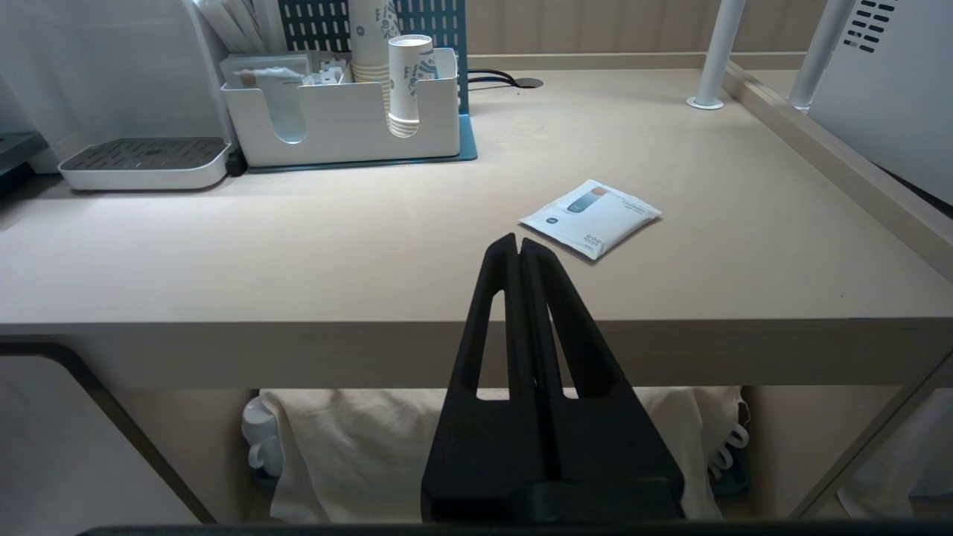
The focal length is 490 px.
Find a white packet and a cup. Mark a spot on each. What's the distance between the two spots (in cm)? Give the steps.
White packet: pixel (597, 214), depth ≈ 51.6 cm
Cup: pixel (412, 47), depth ≈ 56.0 cm
Gap in the image plane ≈ 28.5 cm
Depth gap = 56.0 - 51.6 = 4.4 cm
Distance = √(gap in the image plane² + depth gap²) = √(28.5² + 4.4²) = 28.8 cm
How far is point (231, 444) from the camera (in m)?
0.714
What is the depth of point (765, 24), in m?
0.886
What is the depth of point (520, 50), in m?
0.928
